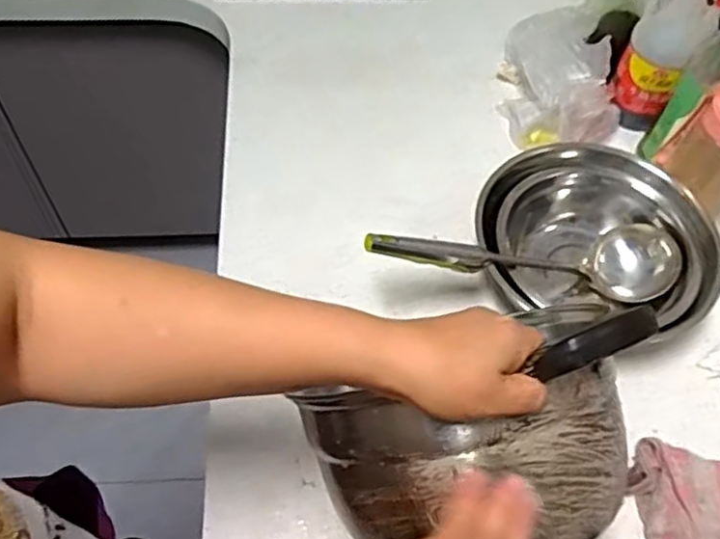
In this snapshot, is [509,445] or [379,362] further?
[509,445]

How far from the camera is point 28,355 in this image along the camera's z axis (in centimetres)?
32.7

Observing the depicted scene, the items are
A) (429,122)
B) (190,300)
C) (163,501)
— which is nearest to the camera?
(190,300)

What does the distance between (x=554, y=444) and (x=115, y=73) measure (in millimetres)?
1046

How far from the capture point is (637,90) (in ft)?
2.69

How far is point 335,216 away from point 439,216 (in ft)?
0.40

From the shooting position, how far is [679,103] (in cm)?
77.5

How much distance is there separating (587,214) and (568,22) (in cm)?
24.1

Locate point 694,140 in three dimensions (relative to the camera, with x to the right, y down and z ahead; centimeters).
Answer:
(35.8, -13.8, 72.7)

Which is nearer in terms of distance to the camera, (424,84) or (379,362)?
(379,362)

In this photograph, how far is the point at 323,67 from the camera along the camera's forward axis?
0.91 metres

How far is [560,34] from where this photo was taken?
816 millimetres

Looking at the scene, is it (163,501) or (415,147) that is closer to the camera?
(415,147)

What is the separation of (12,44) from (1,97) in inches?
4.80

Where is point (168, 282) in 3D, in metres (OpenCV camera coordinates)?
(-0.099, 0.007, 0.347)

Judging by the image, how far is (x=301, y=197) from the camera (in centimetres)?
77.3

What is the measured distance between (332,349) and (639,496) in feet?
1.35

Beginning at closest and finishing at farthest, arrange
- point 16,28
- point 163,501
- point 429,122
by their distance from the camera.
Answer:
point 429,122, point 16,28, point 163,501

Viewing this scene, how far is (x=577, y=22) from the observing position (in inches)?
32.01

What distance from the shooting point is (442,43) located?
0.94m

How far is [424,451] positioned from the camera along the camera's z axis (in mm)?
410

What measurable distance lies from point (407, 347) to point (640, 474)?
0.37 m

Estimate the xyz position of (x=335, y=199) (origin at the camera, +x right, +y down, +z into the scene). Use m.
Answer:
(-0.028, -0.081, 0.773)
